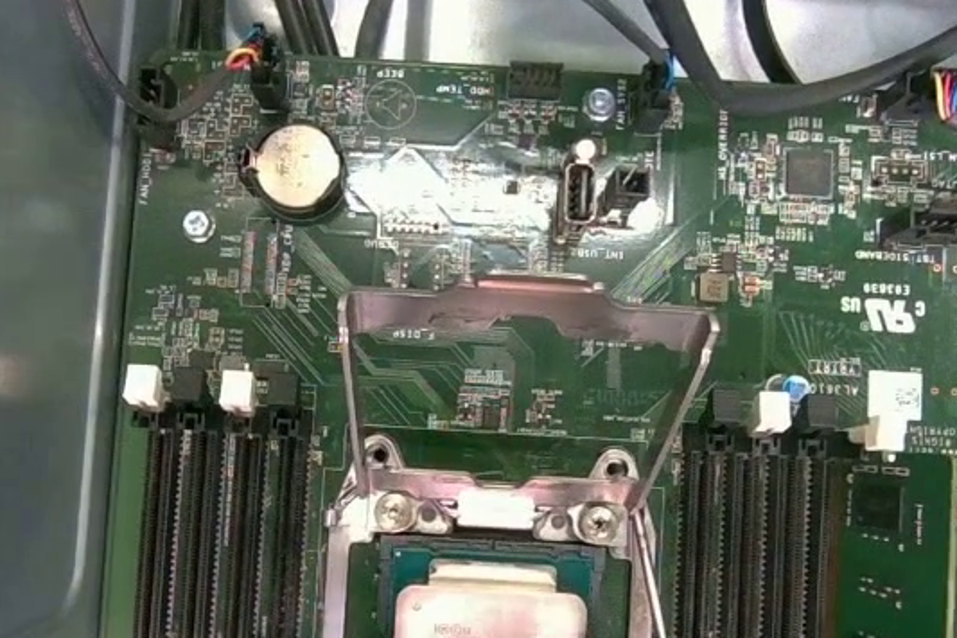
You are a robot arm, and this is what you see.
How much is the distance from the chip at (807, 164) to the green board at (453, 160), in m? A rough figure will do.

My estimate is 0.09 m.

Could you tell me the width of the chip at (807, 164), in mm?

About 12 mm, judging by the image.

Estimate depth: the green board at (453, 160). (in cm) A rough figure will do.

Maybe 17 cm.

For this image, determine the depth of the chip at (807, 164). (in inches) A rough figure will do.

About 7 in.

